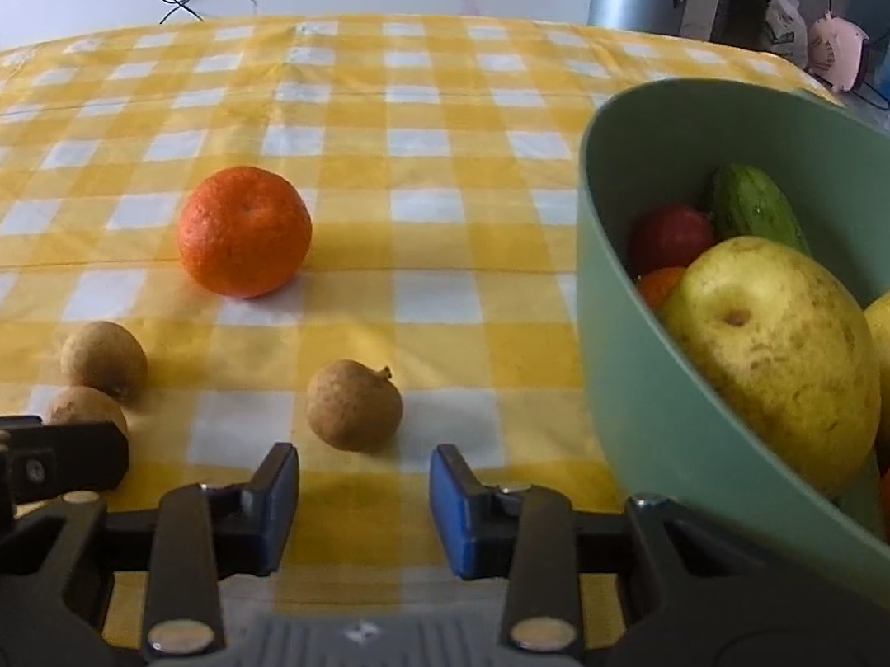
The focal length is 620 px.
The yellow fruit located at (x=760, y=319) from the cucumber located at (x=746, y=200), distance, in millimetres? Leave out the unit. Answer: 105
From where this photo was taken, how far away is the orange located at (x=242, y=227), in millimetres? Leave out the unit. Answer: 202
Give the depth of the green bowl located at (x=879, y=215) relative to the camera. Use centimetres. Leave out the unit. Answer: 18.5
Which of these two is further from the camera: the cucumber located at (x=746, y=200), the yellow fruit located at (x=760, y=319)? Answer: cucumber
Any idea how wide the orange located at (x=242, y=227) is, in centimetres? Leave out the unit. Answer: 4.6
